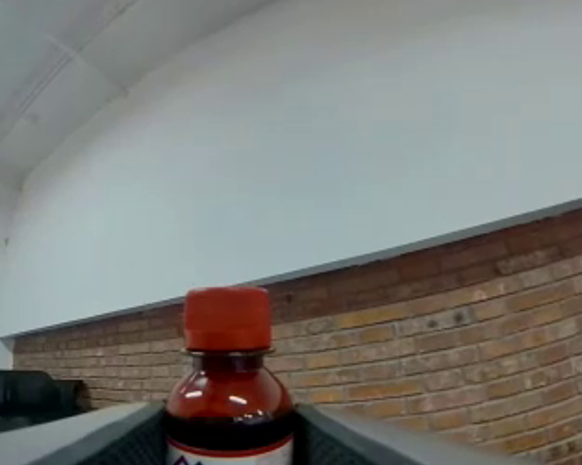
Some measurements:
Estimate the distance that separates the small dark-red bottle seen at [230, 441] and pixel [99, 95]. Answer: ~2574 mm.
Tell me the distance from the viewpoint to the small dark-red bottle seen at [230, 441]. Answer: ~74 mm.
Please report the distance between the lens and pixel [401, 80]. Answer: ~1035 mm.
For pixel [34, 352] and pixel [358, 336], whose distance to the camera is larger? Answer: Pixel [34, 352].
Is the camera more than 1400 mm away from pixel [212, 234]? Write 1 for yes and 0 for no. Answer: 0
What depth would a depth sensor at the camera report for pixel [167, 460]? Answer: ~77 mm.
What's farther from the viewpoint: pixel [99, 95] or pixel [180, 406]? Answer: Pixel [99, 95].
